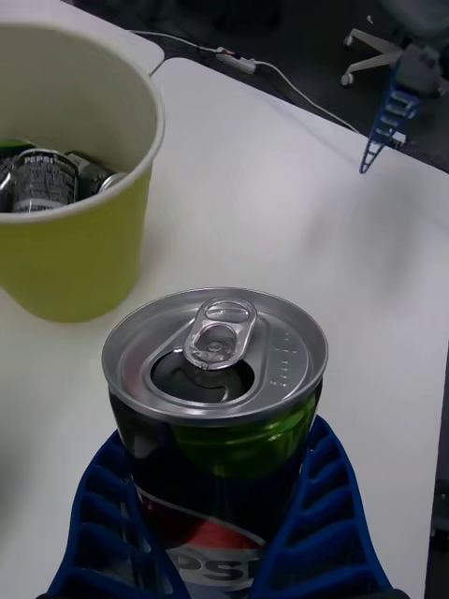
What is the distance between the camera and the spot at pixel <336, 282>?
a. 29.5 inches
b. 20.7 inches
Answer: b
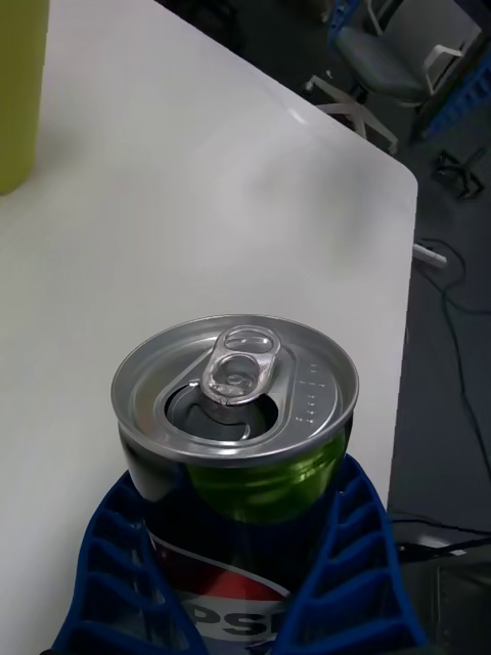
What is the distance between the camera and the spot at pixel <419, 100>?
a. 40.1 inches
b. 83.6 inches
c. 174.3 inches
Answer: b
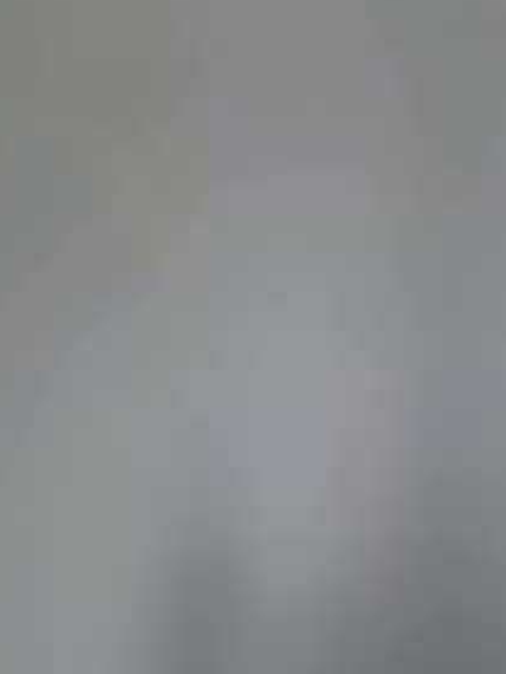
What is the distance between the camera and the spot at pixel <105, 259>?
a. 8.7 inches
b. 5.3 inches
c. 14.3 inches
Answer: c
